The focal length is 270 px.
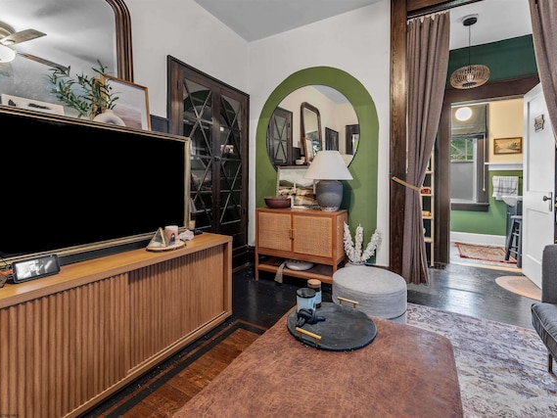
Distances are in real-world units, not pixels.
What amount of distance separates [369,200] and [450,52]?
251 centimetres

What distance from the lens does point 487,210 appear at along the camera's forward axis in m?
4.97

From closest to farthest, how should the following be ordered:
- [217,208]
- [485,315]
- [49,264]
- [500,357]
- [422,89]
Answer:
[49,264] < [500,357] < [485,315] < [422,89] < [217,208]

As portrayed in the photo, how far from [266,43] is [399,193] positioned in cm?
260

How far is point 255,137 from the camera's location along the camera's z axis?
3.68 m

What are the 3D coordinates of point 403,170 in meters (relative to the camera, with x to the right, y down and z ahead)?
(1.34, -0.41, 2.82)

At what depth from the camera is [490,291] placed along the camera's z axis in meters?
2.74

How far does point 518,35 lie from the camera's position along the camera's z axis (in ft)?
10.5

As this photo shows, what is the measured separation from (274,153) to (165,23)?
1.72 m

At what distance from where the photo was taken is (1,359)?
113 cm

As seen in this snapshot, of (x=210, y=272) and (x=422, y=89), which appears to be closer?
(x=210, y=272)

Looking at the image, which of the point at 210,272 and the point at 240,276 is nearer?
the point at 210,272

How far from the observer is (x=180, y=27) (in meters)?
2.77

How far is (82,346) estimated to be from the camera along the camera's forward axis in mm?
1391

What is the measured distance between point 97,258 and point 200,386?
963 millimetres

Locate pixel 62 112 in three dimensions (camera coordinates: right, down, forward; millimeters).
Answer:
(-1459, -656, 1896)

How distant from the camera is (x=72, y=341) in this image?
135 centimetres

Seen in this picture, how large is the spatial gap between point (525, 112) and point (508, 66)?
68 cm

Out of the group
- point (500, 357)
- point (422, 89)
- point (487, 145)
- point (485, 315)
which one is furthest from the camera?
point (487, 145)

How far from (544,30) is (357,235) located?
234 centimetres

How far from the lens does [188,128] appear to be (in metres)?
2.88

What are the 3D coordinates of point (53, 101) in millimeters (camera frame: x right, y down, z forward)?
(-1498, -720, 1873)

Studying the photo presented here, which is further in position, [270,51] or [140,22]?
[270,51]
